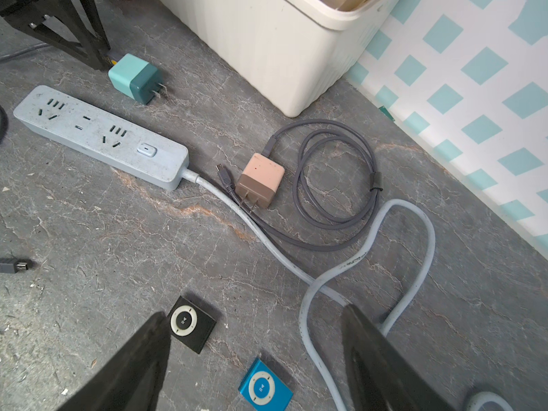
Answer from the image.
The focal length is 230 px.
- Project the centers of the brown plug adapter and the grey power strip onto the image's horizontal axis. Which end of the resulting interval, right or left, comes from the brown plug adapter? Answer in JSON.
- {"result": "right"}
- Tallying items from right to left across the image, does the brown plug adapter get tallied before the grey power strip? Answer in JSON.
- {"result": "yes"}
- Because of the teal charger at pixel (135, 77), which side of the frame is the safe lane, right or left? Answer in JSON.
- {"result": "right"}
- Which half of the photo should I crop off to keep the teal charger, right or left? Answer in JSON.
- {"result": "right"}
